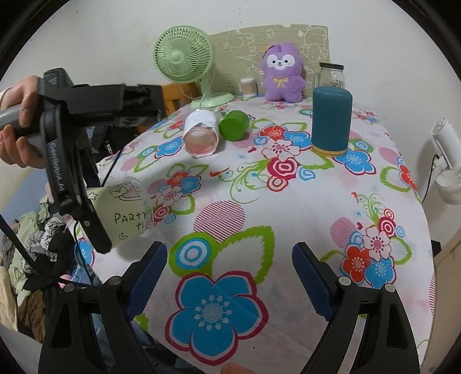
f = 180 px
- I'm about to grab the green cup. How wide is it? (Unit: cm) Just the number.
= 4.9
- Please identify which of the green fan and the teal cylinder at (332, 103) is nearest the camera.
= teal cylinder
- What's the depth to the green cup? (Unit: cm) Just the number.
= 30.7
